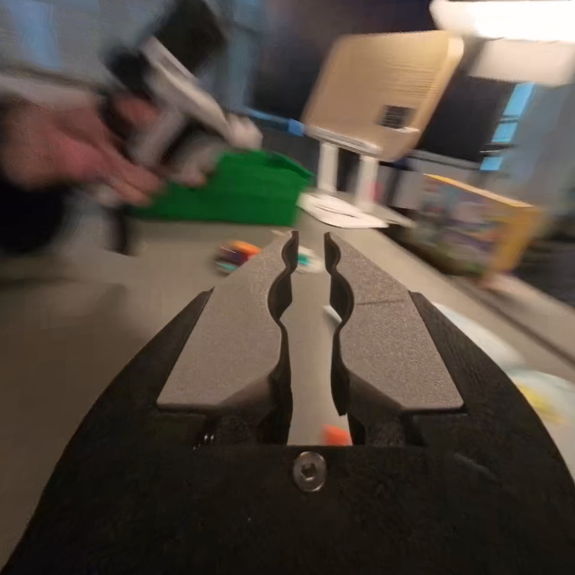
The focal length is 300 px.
How far off is the tablet stand located at (381, 95) from the lego box located at (475, 224) in cm? Digits only. Answer: 31.6
Which is nearer in depth, the orange brick located at (336, 435) or the surface at (558, 43)? Answer: orange brick located at (336, 435)
Calculate the distance from the surface at (227, 26) to the orange brick located at (336, 435). Answer in cm. Digits only. Answer: 315.8
distance camera the surface at (307, 316)
Answer in cm. Digits only. Answer: 33.4
Depth estimate for the lego box located at (475, 224), please. Answer in cm. Digits only. Answer: 46.9
checking depth order, the tablet stand located at (381, 95) or the surface at (493, 260) nearer the camera? Answer: surface at (493, 260)
